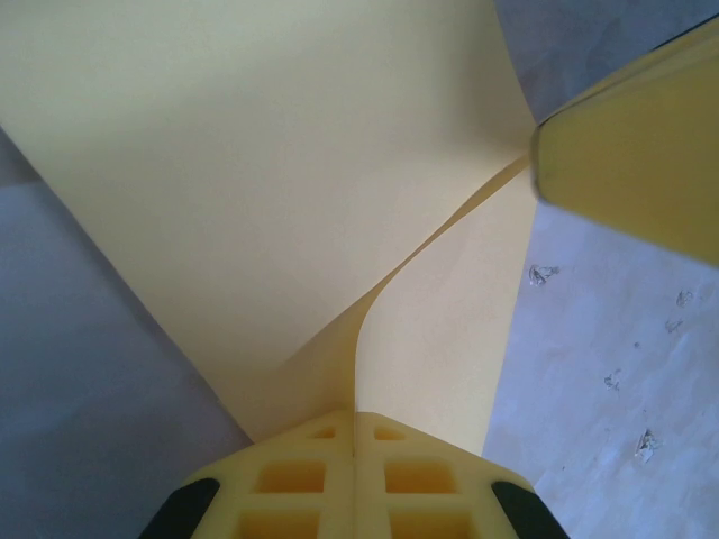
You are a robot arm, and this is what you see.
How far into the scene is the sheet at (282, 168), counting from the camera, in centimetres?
8 cm.

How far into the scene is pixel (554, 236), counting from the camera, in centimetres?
12 cm.

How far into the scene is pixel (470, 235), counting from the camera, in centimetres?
11 cm.

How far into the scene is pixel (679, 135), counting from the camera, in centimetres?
6 cm.

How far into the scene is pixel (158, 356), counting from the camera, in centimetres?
7 cm.

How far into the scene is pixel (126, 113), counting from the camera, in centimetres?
7 cm.

